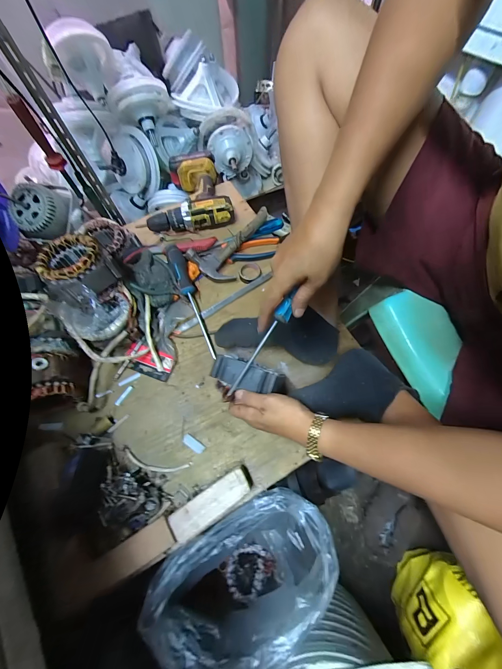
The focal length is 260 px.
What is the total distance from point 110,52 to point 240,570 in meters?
1.15

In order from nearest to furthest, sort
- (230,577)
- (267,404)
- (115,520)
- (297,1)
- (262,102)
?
(267,404) < (115,520) < (230,577) < (262,102) < (297,1)

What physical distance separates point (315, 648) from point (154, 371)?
1.483ft

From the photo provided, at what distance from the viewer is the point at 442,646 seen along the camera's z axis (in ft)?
1.38

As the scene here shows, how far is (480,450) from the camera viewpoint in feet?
0.72

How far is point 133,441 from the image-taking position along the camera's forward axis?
44.2 centimetres

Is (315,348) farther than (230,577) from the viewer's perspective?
No

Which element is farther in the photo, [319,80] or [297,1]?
[297,1]

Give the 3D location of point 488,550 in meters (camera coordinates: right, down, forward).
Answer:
(0.212, 0.193, 0.236)

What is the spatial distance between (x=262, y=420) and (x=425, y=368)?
272mm

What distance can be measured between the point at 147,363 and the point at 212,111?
648 mm

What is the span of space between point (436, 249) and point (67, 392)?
0.59 metres

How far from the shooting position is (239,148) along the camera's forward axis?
2.339ft

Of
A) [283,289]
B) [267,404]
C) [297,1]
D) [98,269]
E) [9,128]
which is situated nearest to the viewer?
[283,289]

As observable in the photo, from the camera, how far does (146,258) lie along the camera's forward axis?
21.64 inches

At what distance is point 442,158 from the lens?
12.67 inches

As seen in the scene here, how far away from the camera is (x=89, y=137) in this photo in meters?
0.63

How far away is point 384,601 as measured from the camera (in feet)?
1.93

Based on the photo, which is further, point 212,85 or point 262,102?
point 262,102

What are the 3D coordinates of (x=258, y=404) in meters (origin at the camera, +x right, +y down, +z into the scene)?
(0.010, 0.091, 0.343)

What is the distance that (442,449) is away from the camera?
23.4 cm

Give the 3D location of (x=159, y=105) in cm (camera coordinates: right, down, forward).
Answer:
(-21.9, -54.9, 63.1)

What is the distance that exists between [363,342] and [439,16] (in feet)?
2.30
